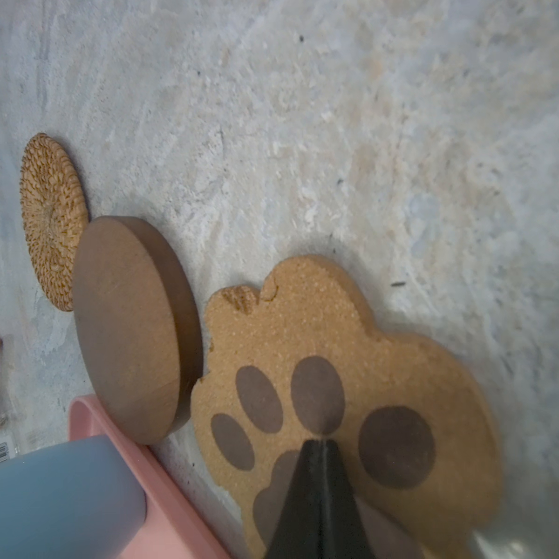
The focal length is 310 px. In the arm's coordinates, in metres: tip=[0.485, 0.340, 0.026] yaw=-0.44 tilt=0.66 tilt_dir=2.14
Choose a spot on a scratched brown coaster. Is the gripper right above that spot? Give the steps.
Scratched brown coaster: at (310, 375)
Going straight down, the gripper lands at: (333, 438)
Gap right in the image: about -0.003 m
Gap up in the image: about 0.023 m
Image right, in the arm's axes = (cos(yaw), sin(yaw)) = (cos(-0.44), sin(-0.44)) = (0.905, -0.426)
Image up, in the arm's axes = (-sin(yaw), cos(yaw)) = (0.426, 0.905)
Move = gap right * image right + gap up * image up = -0.003 * (0.905, -0.426) + 0.023 * (0.426, 0.905) = (0.007, 0.022) m
Target = tip + move = (0.485, 0.340) + (0.007, 0.022) = (0.492, 0.362) m
Length of the move = sqrt(0.007^2 + 0.022^2) = 0.023 m
Lined up (within 0.02 m)? 0.023 >= 0.02, so no
